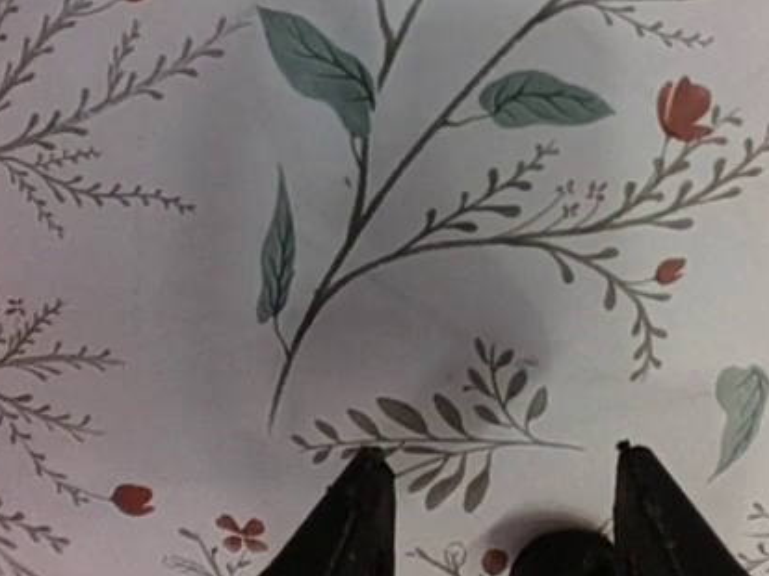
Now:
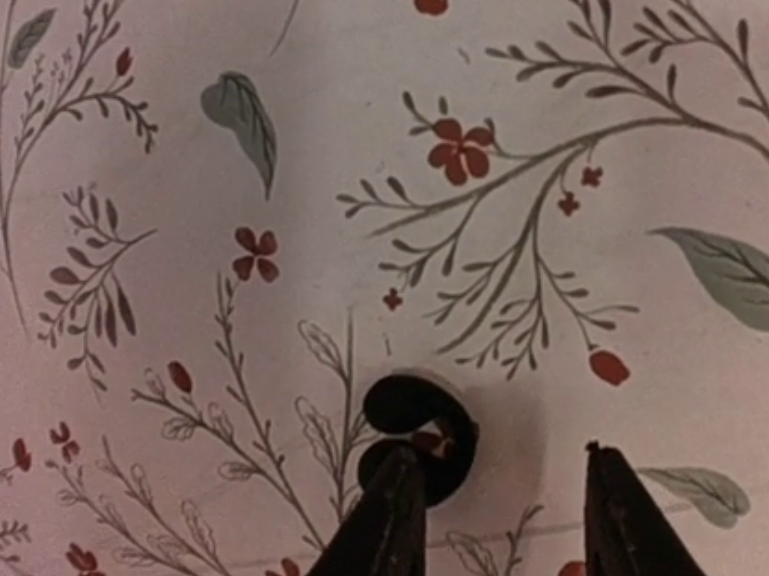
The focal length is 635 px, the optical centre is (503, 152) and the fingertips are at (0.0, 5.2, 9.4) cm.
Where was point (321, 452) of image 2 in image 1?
out of view
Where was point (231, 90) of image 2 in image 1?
[751, 383]
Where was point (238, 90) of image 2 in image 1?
[756, 387]
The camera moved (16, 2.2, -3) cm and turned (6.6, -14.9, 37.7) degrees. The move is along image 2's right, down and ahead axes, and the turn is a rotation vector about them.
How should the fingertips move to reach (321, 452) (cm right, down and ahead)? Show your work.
In image 1: out of view, so can't triangulate
Estimated depth ≈ 12.3 cm
Right of the camera ≈ -3.9 cm
Down from the camera ≈ 6.5 cm
From the fingertips = (right, down, depth) − fingertips = (-3.9, 6.5, 12.3) − (0.0, 5.2, 9.4) = (-3.9, 1.3, 2.9) cm
If I closed now, would that point be between the fingertips? no
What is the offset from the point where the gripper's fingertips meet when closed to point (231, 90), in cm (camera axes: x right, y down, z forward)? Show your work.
In image 1: (751, 383)
Lens distortion: noticeable, but triangulation still works here
Corrected for the turn = (751, 383) rotated by (-6.6, 14.9, -37.7) degrees = (1116, 205)
Parallax in x = 1116 − 231 = 885 px
Pixels from centre = 1116 − 503 = 613 px
Depth = (focal length × move right − pixels from centre × move ahead) / parallax = (635 × 16 − 613 × (-3)) / 885 = (10160 − (-1839)) / 885 = 11999 / 885 = 13.6 cm
Right of the camera ≈ -6.2 cm
Down from the camera ≈ -1.4 cm
From the fingertips = (right, down, depth) − fingertips = (-6.2, -1.4, 13.6) − (0.0, 5.2, 9.4) = (-6.2, -6.6, 4.2) cm
If I closed now, would that point be between the fingertips? no
